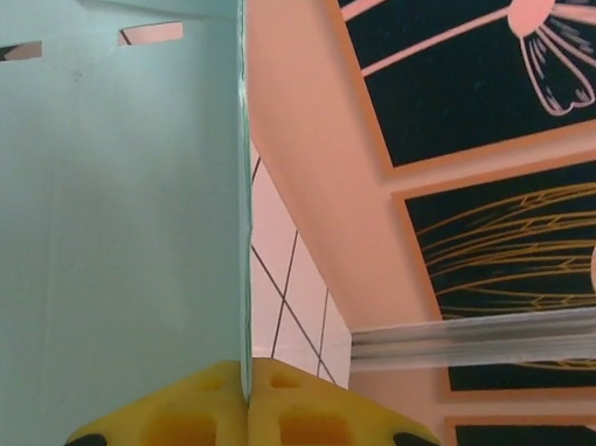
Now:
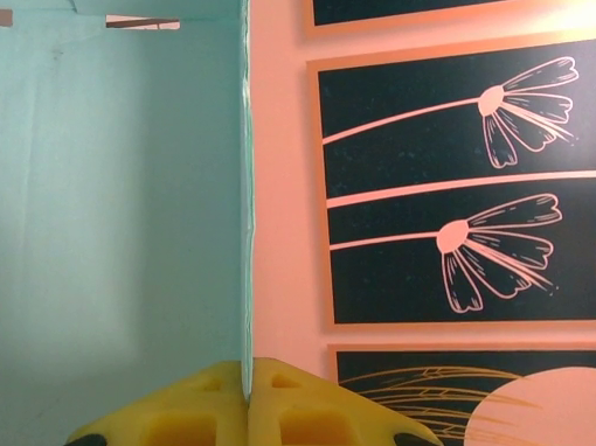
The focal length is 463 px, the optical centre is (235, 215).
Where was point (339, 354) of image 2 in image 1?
[408, 202]
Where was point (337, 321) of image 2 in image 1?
[396, 164]
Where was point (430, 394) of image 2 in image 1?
[536, 226]
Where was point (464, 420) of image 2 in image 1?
[588, 250]
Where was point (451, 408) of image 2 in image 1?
[568, 237]
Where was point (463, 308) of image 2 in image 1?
[565, 108]
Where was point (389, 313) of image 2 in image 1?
[461, 138]
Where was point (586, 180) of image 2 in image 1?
out of view
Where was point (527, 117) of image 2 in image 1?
out of view
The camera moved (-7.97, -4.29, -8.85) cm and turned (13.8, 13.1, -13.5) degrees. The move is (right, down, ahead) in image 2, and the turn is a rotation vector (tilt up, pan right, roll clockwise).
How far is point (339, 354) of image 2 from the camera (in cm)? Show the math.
In image 1: (408, 202)
Lens distortion: small
Corrected for the turn = (408, 202) rotated by (-13.8, -13.1, 13.5) degrees = (284, 340)
Disparity in x = 284 - 339 = -55 px
Pixels from centre = 284 - 235 = 49 px
Depth = (focal length * move right - pixels from centre * move ahead) / disparity = (463 * (-7.97) - 49 * (-8.85)) / (-55) = (-3690.11 - (-433.65)) / (-55) = -3256.46 / (-55) = 59.2 cm
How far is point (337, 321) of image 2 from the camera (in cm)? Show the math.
In image 1: (396, 164)
Lens distortion: small
Corrected for the turn = (396, 164) rotated by (-13.8, -13.1, 13.5) degrees = (280, 301)
Disparity in x = 280 - 337 = -57 px
Pixels from centre = 280 - 235 = 45 px
Depth = (focal length * move right - pixels from centre * move ahead) / disparity = (463 * (-7.97) - 45 * (-8.85)) / (-57) = (-3690.11 - (-398.25)) / (-57) = -3291.86 / (-57) = 57.8 cm
